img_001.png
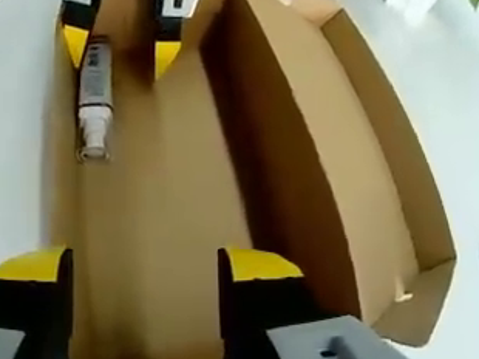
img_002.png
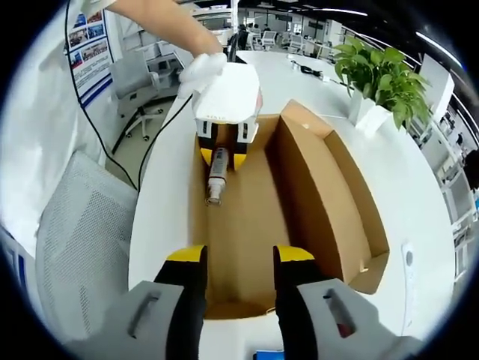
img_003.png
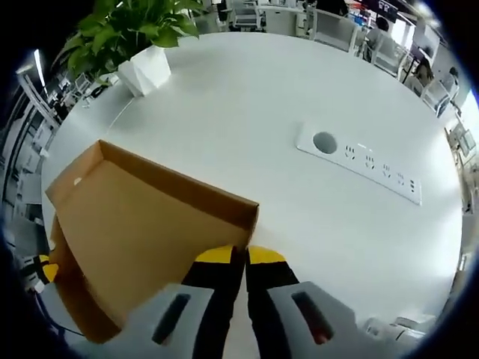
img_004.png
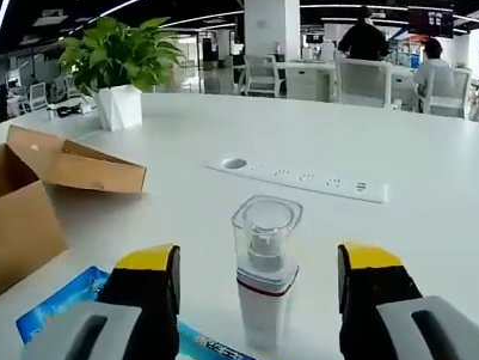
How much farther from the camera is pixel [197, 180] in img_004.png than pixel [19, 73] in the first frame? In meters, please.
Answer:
0.134
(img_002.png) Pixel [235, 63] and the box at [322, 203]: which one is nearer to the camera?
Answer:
pixel [235, 63]
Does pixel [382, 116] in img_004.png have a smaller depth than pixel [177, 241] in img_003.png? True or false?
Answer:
False.
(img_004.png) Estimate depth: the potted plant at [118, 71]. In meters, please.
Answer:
0.584
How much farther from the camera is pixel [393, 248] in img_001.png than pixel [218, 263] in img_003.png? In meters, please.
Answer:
0.143
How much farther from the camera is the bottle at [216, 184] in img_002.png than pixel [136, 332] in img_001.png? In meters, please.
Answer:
0.048
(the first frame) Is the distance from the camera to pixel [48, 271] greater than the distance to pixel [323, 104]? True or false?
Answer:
False.
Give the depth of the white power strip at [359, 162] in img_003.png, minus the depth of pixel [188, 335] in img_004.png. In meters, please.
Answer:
0.062
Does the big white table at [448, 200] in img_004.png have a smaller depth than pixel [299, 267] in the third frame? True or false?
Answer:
False.
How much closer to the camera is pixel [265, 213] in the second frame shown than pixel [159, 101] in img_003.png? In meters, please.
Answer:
0.050
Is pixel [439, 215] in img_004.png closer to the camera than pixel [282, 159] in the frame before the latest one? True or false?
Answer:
False.
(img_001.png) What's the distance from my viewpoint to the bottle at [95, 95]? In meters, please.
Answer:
0.237
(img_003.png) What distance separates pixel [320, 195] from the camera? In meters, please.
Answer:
0.185
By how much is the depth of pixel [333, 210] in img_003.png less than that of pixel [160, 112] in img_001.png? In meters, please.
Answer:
0.107
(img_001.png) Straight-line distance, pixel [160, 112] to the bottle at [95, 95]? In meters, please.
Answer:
0.063
